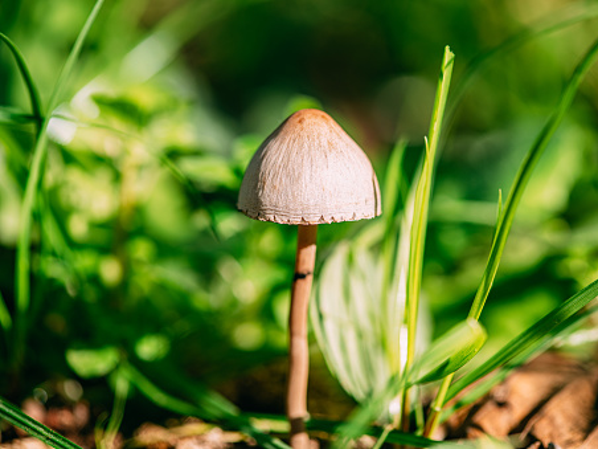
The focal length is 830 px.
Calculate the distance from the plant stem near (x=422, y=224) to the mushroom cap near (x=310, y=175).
2.6 centimeters
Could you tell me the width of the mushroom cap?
2.5 centimeters
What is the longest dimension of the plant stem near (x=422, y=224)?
7.4 centimeters
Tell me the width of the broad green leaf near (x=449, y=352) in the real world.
0.6 centimeters
